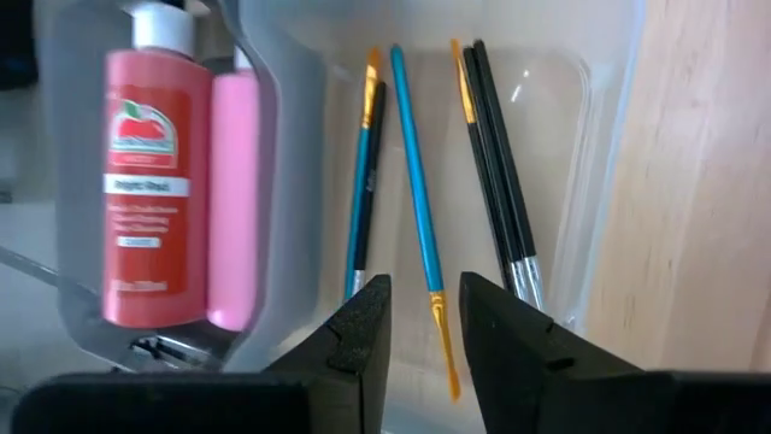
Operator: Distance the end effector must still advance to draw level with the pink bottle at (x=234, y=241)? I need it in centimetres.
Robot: 9.0 cm
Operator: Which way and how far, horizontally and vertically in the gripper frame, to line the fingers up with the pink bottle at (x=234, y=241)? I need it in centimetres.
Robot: 9.1 cm left, 2.4 cm down
